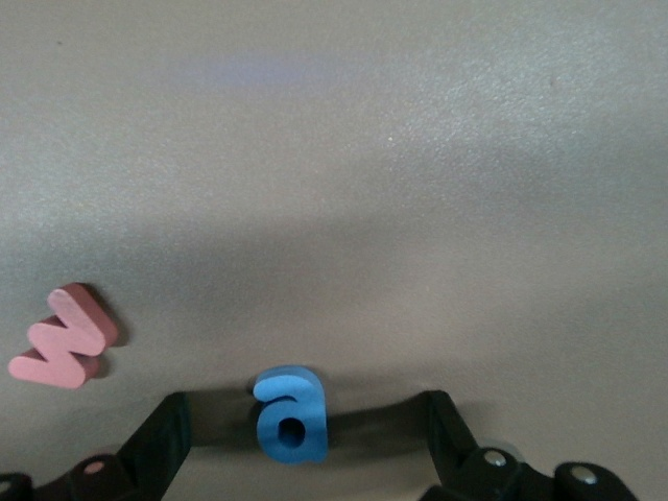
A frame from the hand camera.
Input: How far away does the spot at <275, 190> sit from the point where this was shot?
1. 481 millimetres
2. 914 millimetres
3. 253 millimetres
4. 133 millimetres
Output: 4
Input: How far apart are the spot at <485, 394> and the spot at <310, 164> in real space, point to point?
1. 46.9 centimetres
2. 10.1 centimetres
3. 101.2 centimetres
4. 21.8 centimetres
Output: 2
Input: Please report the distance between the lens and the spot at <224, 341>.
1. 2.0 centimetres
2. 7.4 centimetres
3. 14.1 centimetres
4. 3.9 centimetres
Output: 3
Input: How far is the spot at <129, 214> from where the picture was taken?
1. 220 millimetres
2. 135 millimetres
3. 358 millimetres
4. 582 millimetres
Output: 2
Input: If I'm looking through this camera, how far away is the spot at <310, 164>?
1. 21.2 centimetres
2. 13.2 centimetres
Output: 2
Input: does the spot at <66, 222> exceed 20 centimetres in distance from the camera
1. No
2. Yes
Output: 1
